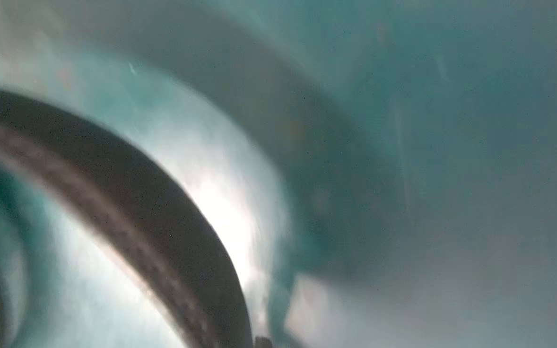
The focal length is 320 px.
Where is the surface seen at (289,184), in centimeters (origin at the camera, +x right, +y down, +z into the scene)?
(0.3, 0.4, 11.9)

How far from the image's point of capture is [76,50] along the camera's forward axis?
11.6cm

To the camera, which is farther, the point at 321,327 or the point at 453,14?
the point at 321,327

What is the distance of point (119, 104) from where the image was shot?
4.67 inches

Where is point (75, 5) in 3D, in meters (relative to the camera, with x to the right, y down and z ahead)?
(-0.078, -0.060, 0.113)

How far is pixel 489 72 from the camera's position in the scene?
10.9 centimetres

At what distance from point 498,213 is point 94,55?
15.3 centimetres

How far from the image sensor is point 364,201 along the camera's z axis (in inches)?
4.65

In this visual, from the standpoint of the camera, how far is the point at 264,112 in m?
0.115

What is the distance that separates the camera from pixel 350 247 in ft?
0.398

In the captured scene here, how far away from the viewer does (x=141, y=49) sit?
11.4 centimetres

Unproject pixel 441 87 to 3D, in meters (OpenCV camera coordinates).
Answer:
(0.051, -0.025, 0.110)

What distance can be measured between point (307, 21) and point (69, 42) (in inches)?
3.61

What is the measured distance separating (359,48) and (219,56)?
4.8cm

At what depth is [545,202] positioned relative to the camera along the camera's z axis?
0.374 ft

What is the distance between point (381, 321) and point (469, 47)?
9.2cm

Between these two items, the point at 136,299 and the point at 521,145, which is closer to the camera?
the point at 521,145

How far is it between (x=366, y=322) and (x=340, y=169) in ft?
0.184

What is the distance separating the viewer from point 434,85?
0.110m

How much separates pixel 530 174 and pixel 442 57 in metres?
0.045
